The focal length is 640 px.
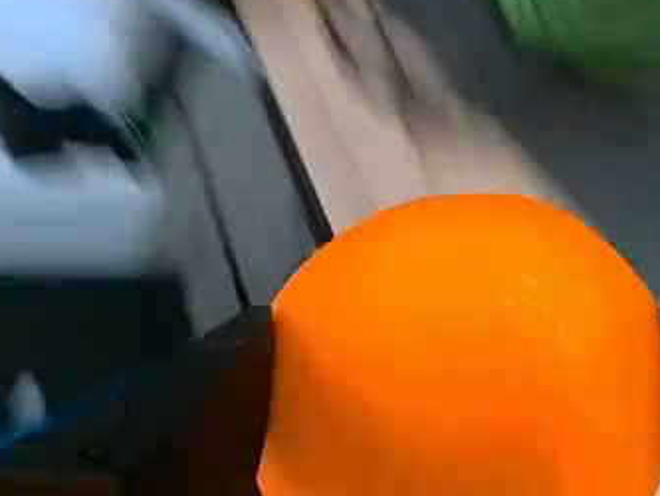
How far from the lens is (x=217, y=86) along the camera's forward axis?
0.666 m

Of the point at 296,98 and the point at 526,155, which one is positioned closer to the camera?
the point at 526,155

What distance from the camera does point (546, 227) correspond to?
101 mm

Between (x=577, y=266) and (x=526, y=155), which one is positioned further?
(x=526, y=155)

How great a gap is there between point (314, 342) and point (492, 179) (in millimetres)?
268

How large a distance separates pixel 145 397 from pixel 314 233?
427 millimetres

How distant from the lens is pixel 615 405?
0.088 metres

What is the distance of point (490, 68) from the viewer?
347 mm

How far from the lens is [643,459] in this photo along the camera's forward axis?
91 millimetres

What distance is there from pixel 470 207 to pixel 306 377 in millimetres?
38

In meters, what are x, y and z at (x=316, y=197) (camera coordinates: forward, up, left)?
(0.497, 0.039, 0.009)

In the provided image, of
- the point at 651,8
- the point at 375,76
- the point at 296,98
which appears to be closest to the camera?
the point at 651,8

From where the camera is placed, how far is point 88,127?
763mm

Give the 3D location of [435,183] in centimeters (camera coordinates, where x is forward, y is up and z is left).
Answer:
(38.2, 3.9, -6.4)

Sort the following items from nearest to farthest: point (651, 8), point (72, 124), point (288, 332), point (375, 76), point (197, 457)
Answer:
point (197, 457) → point (288, 332) → point (651, 8) → point (375, 76) → point (72, 124)

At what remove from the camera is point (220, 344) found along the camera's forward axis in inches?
3.51

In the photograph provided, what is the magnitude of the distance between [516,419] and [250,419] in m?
0.038

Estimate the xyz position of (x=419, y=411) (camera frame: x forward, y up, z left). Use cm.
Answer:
(9.1, -2.3, -1.3)

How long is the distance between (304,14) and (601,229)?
33.1 centimetres

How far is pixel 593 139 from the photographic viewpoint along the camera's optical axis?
29.1 centimetres

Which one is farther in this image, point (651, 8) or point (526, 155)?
point (526, 155)

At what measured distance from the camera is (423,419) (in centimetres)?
9.1

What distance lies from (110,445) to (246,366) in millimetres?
30
